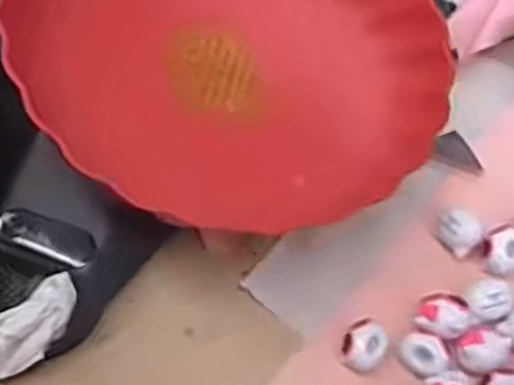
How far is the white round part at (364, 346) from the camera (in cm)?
42.3
